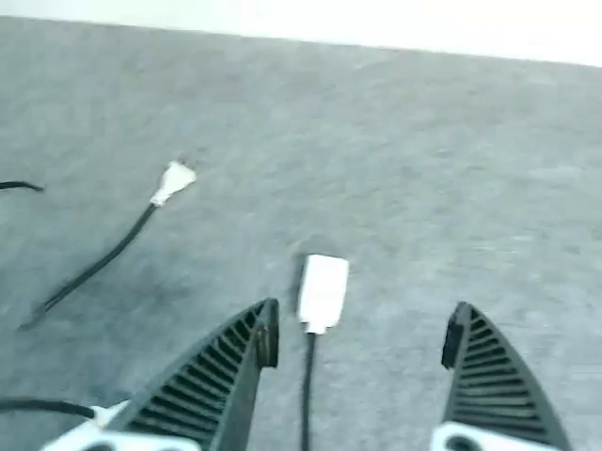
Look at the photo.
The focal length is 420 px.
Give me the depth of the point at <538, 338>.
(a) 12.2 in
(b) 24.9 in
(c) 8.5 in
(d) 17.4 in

a

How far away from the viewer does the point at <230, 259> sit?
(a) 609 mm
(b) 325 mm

b

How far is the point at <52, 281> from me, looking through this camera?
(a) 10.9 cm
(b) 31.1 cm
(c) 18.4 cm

b

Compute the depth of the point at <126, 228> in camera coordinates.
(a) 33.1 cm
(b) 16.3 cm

a

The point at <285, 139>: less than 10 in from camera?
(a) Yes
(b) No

b

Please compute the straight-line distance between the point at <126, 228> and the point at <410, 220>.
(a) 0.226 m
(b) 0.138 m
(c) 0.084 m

a

